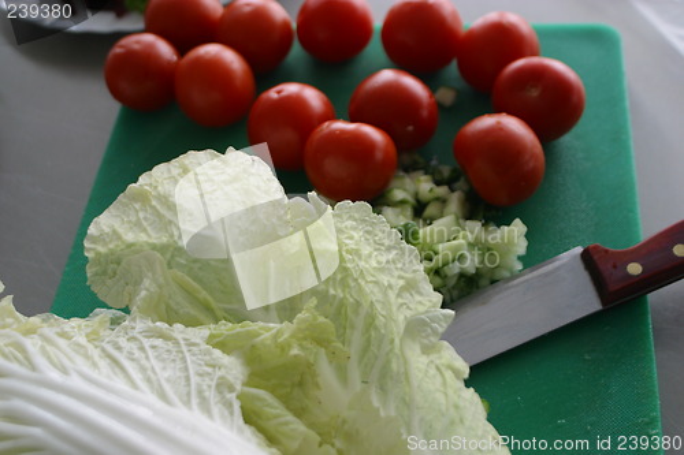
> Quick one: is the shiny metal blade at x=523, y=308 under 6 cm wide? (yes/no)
yes
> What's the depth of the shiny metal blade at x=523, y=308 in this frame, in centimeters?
60.0
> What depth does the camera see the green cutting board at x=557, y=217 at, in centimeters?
65.8
